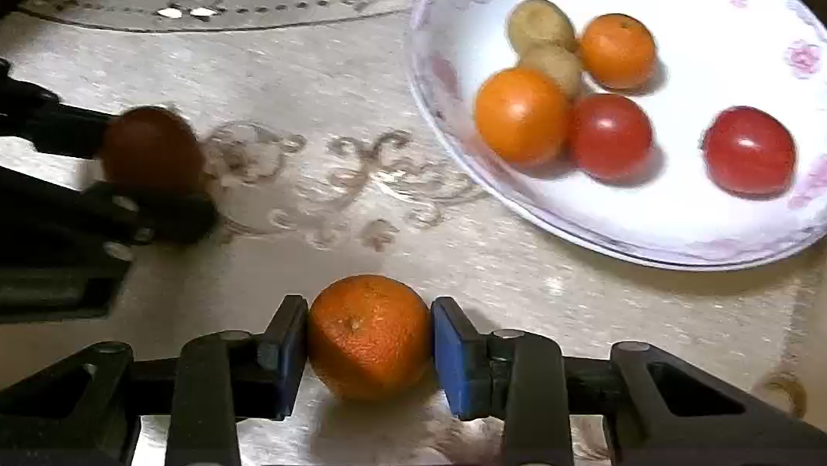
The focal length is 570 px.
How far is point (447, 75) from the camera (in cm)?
20.0
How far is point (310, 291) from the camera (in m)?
0.180
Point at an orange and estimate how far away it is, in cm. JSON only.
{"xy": [368, 326], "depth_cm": 12.3}
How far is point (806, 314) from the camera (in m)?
0.147
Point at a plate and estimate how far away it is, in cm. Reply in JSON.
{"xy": [736, 38], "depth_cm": 20.8}
